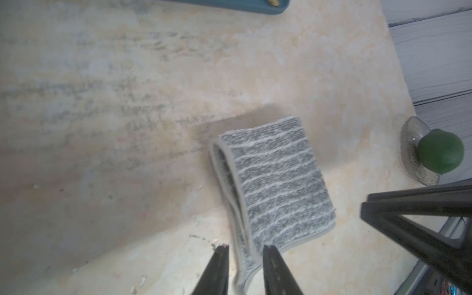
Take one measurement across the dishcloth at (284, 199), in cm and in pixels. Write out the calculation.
Physical size ~ 11.1 cm
Endpoints: (229, 214), (326, 189)
Apparent size = sqrt((326 - 229)**2 + (214 - 189)**2) = 100 px
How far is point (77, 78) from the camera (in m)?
0.14
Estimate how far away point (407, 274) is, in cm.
29.8
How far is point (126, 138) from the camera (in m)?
0.15
